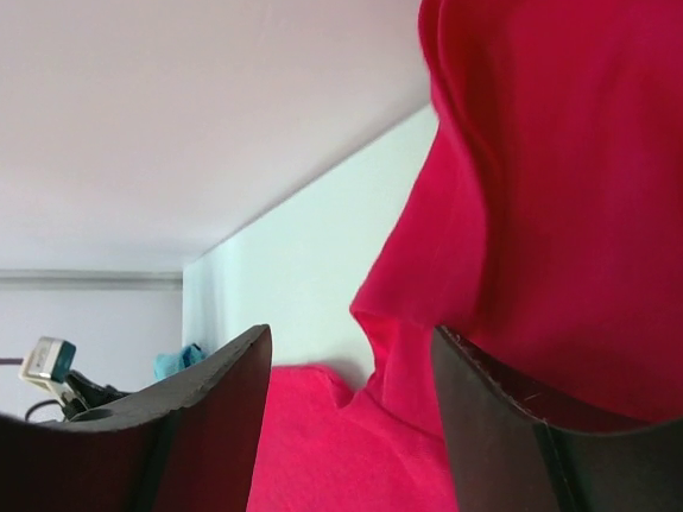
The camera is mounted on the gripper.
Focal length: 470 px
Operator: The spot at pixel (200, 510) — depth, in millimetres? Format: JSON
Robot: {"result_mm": 82}
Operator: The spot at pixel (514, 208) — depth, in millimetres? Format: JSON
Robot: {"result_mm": 126}
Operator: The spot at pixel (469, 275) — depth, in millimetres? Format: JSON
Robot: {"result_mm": 129}
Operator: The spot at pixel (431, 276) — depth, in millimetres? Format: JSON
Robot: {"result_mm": 138}
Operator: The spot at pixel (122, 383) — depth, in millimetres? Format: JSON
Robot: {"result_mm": 784}
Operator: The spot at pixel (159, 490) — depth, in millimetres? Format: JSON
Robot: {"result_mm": 66}
